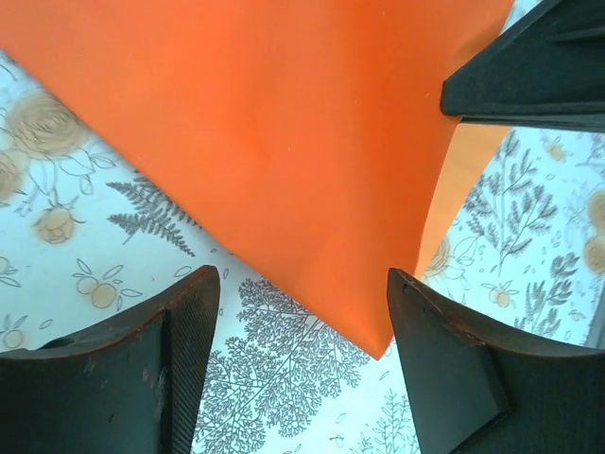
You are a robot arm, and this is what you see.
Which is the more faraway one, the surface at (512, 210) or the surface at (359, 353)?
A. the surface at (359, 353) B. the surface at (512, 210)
B
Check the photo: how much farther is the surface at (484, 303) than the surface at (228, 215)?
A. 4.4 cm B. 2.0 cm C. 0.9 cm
A
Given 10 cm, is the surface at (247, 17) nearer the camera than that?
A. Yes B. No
B
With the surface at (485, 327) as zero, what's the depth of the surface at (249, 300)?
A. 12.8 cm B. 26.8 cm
A
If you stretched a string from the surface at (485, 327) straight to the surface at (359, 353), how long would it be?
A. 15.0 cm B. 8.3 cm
A
